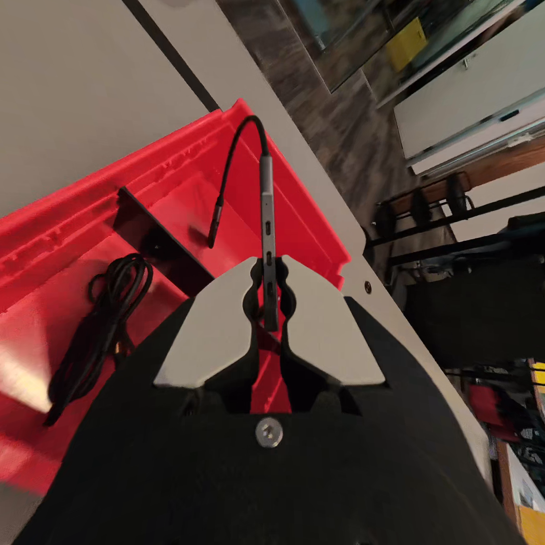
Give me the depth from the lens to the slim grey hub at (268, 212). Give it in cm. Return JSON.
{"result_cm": 13}
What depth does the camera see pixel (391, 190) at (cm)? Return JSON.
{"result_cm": 285}
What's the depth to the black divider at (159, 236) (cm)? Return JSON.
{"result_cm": 17}
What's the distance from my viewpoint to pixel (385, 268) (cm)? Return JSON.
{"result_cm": 228}
